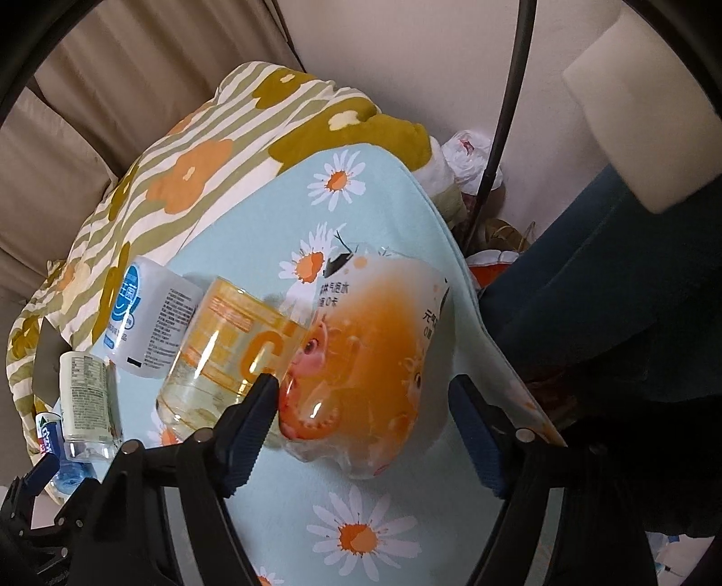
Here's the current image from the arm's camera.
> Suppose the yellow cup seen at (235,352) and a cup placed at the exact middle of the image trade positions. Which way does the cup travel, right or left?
left
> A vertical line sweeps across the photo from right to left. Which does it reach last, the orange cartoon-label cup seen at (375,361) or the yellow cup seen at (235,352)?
the yellow cup
